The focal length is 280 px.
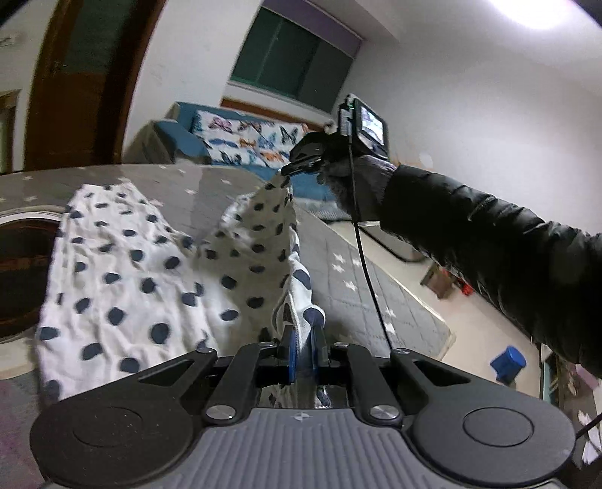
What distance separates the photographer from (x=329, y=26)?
8.567 feet

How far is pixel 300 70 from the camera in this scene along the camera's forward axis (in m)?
2.921

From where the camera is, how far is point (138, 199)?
0.424m

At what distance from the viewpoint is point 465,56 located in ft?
6.926

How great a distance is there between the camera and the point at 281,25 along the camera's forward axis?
2.345m

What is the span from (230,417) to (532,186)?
10.130 ft

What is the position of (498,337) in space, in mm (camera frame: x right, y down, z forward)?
(1787, 648, 2040)

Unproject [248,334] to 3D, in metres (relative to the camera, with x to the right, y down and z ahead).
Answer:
(-0.056, 0.071, 0.280)

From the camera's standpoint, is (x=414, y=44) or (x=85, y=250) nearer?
(x=85, y=250)

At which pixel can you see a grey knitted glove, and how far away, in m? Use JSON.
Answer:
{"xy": [370, 178], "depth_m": 0.357}

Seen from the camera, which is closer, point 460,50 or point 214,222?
point 214,222

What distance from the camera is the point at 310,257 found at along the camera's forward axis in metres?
0.477

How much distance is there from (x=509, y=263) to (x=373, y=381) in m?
0.262

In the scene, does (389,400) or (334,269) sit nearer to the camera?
(389,400)

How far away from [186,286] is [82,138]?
91.65 inches

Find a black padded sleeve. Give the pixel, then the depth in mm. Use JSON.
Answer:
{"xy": [489, 240], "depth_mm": 261}

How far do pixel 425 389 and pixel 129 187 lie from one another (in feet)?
1.769

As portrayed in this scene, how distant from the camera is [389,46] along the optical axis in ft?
9.048

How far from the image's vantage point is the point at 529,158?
1.940 meters
